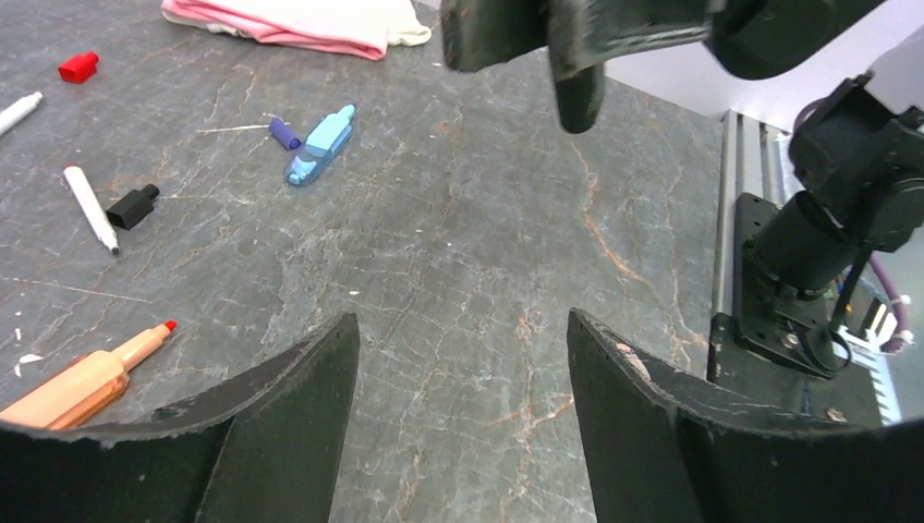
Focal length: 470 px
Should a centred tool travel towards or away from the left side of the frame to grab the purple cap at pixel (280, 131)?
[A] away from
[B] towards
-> [B]
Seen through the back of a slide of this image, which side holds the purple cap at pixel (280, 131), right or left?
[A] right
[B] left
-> [A]
